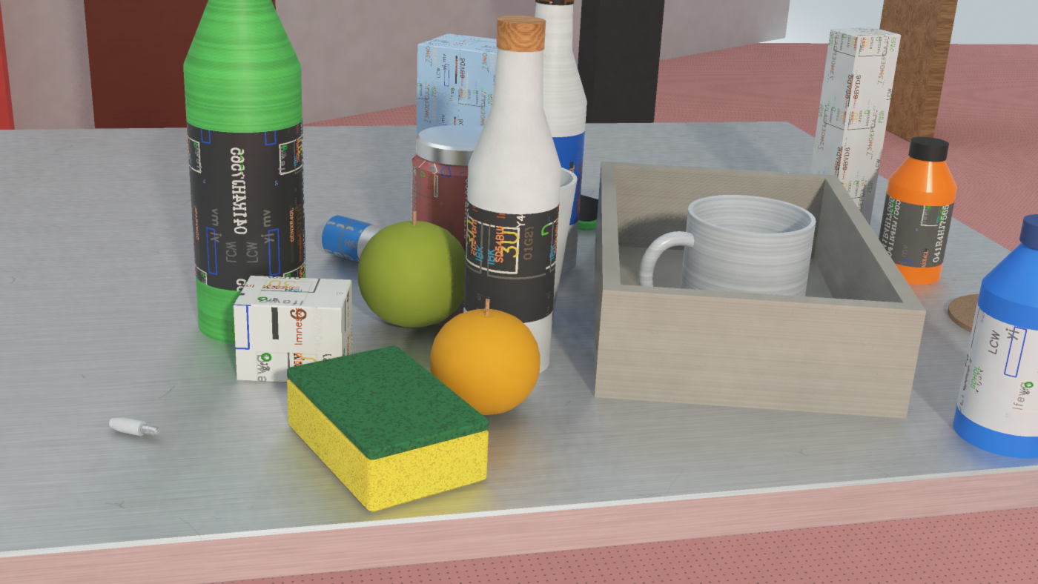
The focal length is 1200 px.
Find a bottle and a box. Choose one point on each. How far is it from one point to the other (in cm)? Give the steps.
Bottle: pixel (514, 190), depth ≈ 75.0 cm
Box: pixel (290, 324), depth ≈ 76.3 cm
Gap across the image ≈ 16.6 cm
Depth gap = 76.3 - 75.0 = 1.3 cm
Distance = √(gap across the image² + depth gap²) = √(16.6² + 1.3²) = 16.7 cm
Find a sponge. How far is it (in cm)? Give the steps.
Pixel: (387, 426)
Opposite edges: (307, 444), (475, 409)
Size in pixels = √((475 - 307)² + (444 - 409)²) = 172 px
True size ≈ 10.2 cm
Distance from the camera = focal length · true size / size in pixels = 1200 · 10.2 / 172 = 71.2 cm
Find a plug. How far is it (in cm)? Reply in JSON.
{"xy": [133, 427], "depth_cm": 70.1}
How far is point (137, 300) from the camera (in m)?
0.892
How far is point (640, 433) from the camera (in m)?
0.736
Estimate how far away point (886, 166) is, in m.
3.668
